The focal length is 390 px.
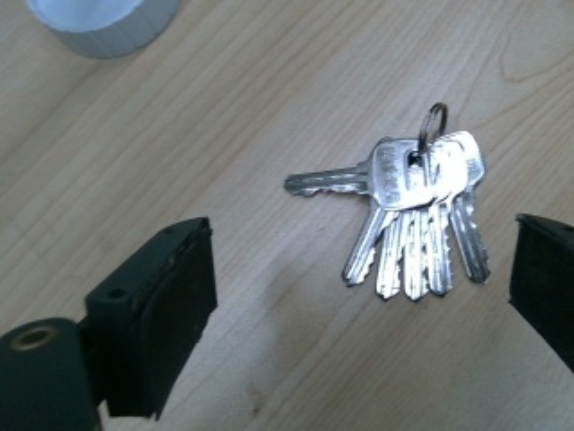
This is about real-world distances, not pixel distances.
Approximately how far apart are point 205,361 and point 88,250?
2.42 inches

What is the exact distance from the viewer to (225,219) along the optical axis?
14.4cm

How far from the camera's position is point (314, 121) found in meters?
0.14

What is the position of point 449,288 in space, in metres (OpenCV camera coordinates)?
(0.053, 0.024, 0.122)

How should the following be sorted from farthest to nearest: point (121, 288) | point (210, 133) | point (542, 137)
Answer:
point (210, 133)
point (542, 137)
point (121, 288)

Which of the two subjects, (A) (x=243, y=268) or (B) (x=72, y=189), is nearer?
(A) (x=243, y=268)

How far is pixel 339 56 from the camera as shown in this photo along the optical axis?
0.488 feet

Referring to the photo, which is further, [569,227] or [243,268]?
[243,268]

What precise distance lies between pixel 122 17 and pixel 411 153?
0.12 m

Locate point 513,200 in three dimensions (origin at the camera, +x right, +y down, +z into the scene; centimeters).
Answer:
(7.7, -0.5, 12.5)

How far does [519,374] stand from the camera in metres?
0.11

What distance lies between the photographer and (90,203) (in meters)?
0.16

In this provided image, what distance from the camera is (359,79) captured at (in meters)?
0.14

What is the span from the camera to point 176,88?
0.524 ft

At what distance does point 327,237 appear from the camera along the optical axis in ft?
0.44

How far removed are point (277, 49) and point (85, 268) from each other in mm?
111

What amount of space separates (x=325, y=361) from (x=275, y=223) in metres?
0.05

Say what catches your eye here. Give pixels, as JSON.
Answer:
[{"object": "ring", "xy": [424, 128]}]
